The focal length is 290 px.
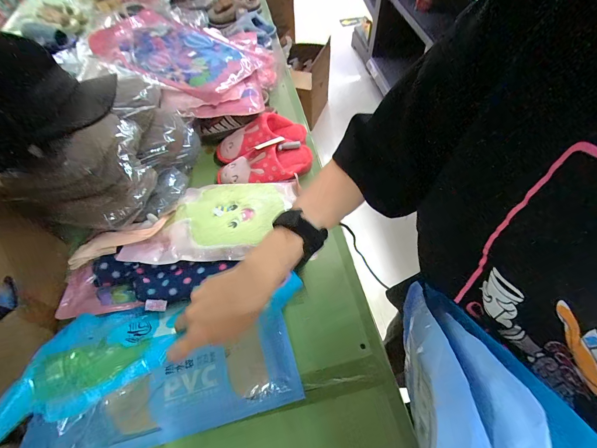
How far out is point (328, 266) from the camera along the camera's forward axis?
1.578 feet

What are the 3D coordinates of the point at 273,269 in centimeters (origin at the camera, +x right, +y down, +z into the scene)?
(-2.6, 4.9, 31.2)

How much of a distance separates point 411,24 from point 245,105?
74.43 inches

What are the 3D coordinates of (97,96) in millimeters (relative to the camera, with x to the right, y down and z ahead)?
(-321, -204, 464)

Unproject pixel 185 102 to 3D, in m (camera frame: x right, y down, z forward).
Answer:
(-0.238, -0.256, 0.612)

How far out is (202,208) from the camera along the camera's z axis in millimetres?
525

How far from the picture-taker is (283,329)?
1.500 feet

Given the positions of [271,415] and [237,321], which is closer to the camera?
[237,321]

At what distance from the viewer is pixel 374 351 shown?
437 millimetres

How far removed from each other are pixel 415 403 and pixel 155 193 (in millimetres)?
501

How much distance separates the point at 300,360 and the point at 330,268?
148mm

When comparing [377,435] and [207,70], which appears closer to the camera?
[377,435]

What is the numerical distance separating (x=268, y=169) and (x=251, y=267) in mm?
312

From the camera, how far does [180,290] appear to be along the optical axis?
0.461 meters

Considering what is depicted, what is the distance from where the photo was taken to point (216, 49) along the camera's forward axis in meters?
0.699

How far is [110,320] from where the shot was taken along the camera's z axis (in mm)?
463

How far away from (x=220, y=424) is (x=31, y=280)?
1.428ft

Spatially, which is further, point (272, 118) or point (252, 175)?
point (272, 118)

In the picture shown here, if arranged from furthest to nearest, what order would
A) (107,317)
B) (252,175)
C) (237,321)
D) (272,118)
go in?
(272,118) → (252,175) → (107,317) → (237,321)

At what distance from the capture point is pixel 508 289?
23.1cm

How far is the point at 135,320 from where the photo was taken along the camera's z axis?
0.453 meters

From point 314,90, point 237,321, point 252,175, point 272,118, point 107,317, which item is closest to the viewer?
point 237,321
